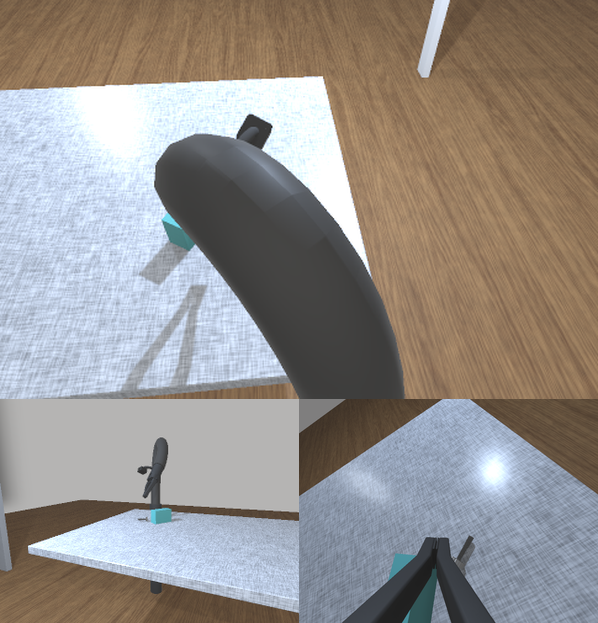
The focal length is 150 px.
How distant is the spot at pixel (378, 419) from the bolt seen at (462, 552)?
=> The direct distance between the bolt seen at (462, 552) and the spot at pixel (378, 419) works out to 267.6 cm.
I need to know if the spot at pixel (378, 419) is closer than 100 cm to the camera. Yes or no?
=> No
how much behind the bolt seen at (462, 552) is the spot at pixel (582, 430)
=> Compared with the bolt seen at (462, 552), the spot at pixel (582, 430) is farther from the lens by 75.3 cm.
How far away does the spot at pixel (574, 487) sit from the point where this was shot?
=> The distance between the camera and the spot at pixel (574, 487) comes out to 22.9 cm.
Give me the range from the camera to the spot at pixel (469, 480).
=> Along the camera's viewing axis, the spot at pixel (469, 480) is 30.5 cm out.
Tell me the distance from the viewpoint to the spot at pixel (349, 561).
=> The spot at pixel (349, 561) is at a depth of 32.5 cm.
